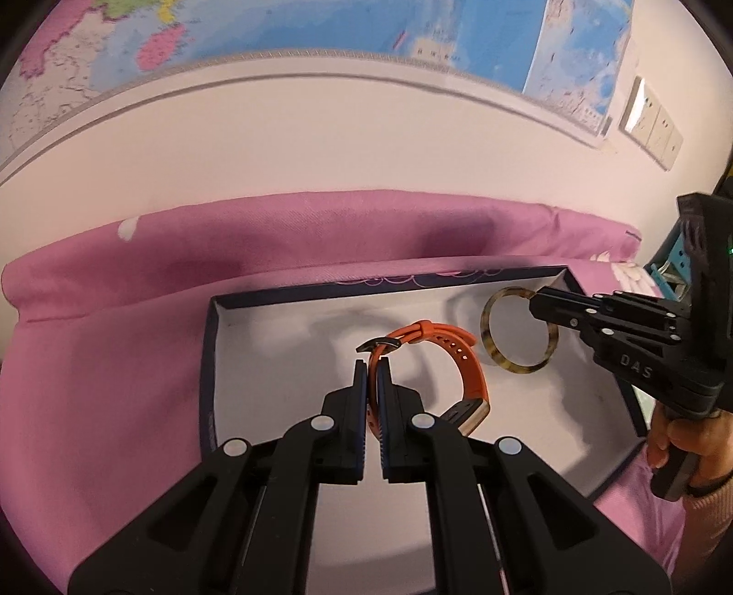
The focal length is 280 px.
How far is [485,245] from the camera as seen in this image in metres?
0.267

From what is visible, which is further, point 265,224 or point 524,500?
point 265,224

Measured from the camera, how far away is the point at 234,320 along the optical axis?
0.164m

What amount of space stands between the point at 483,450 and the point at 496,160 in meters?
0.248

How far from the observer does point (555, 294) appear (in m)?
0.167

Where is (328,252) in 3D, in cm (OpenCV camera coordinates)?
(-3.4, -3.5, 23.1)

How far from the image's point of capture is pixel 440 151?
209mm

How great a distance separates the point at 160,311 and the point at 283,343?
9.6cm

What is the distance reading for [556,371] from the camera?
7.29 inches

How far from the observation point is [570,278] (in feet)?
0.719

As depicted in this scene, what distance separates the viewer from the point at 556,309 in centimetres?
15.7

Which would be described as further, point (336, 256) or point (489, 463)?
point (336, 256)

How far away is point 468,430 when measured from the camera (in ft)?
0.365

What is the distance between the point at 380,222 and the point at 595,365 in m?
0.235

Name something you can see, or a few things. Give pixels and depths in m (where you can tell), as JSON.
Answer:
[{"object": "wall socket", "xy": [651, 124]}, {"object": "dark-edged box", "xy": [209, 366], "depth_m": 0.132}, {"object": "bangle", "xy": [488, 341]}, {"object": "pink flowered bedsheet", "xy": [115, 366]}, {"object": "white wall", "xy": [321, 147], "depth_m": 0.187}, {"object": "orange watch band", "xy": [458, 362]}]

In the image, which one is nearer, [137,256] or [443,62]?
[443,62]

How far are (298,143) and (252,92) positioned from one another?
5.4 centimetres

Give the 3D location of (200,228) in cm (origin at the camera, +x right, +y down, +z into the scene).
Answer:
(-13.1, -5.2, 18.8)
